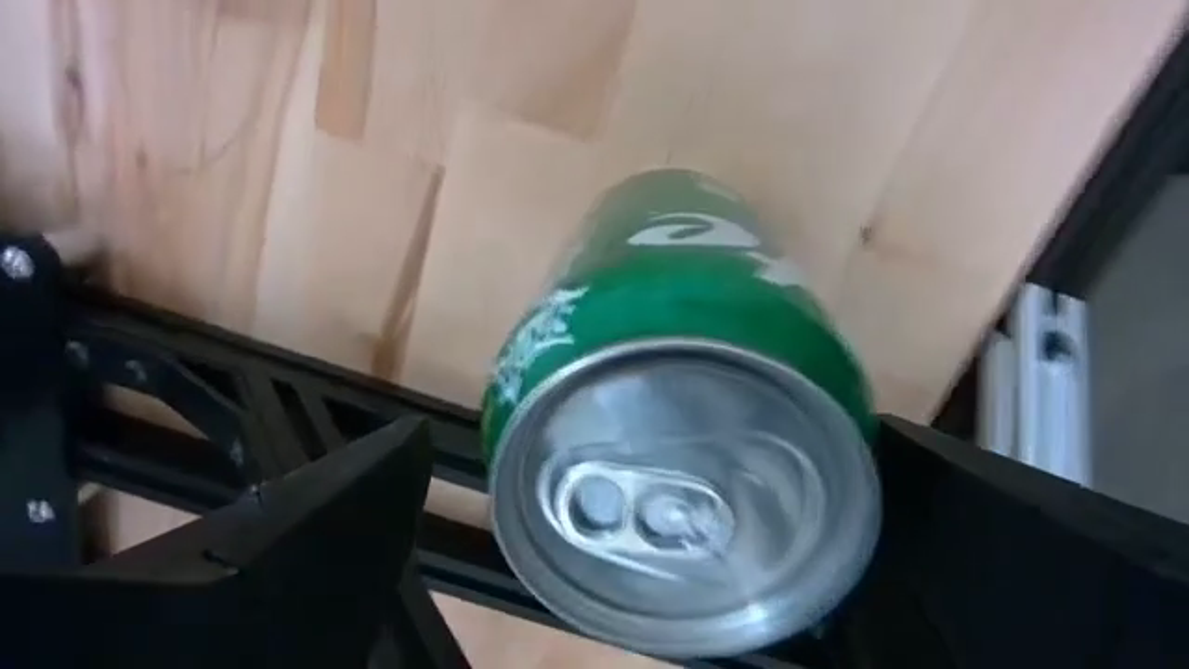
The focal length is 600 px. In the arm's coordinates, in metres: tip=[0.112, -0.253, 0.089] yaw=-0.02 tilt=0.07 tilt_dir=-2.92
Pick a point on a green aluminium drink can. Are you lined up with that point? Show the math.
Green aluminium drink can: at (679, 372)
Going straight down, the gripper lands at: (653, 444)
Offset right in the image ≈ 0.002 m
Offset up in the image ≈ 0.025 m
Image right, in the arm's axes = (cos(yaw), sin(yaw)) = (cos(-0.02), sin(-0.02)) = (1.000, -0.020)
Image up, in the arm's axes = (-sin(yaw), cos(yaw)) = (0.020, 1.000)
Move = offset right * image right + offset up * image up = 0.002 * (1.000, -0.020) + 0.025 * (0.020, 1.000) = (0.003, 0.025) m
Target = tip + move = (0.112, -0.253) + (0.003, 0.025) = (0.115, -0.228) m
Distance to move = sqrt(0.003^2 + 0.025^2) = 0.025 m
Lined up (within 0.02 m)? 0.025 >= 0.02, so no
